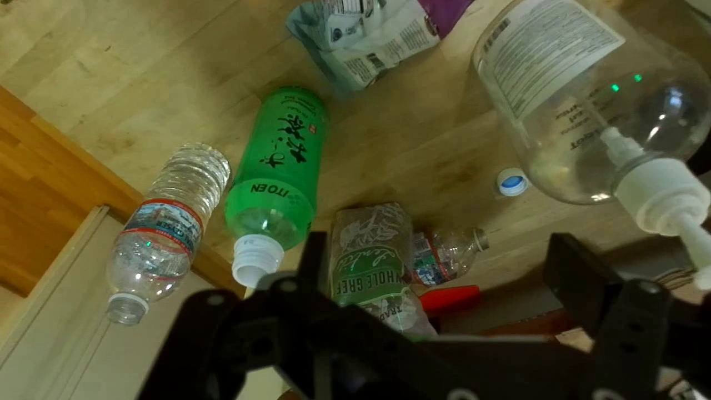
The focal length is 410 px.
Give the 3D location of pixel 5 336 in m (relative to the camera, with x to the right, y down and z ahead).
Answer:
(-1.124, 0.431, 1.301)

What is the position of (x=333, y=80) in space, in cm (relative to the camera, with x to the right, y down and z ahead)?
(-2.2, -10.4, 35.0)

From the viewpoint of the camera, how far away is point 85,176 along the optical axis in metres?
1.622

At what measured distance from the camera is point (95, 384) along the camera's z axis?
1463mm

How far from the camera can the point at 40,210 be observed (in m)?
1.750

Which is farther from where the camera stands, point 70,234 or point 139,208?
point 70,234

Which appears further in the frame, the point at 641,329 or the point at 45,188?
the point at 45,188

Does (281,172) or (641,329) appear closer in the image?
(641,329)

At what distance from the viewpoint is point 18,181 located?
1650 mm

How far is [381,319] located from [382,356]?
28.7 cm

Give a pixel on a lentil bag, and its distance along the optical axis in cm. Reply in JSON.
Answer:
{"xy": [371, 266], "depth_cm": 39.2}

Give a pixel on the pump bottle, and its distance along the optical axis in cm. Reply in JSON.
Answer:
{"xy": [595, 105], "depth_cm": 20.9}

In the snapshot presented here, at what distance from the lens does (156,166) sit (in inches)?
17.99

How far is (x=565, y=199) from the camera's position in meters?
0.237

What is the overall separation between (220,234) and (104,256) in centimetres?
142.2

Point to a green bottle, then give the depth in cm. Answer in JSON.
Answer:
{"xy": [278, 161], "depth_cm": 29.1}

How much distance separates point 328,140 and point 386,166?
0.235ft

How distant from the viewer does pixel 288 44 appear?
364 mm

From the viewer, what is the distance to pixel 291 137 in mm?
319

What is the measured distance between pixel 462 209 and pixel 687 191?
12.69 inches
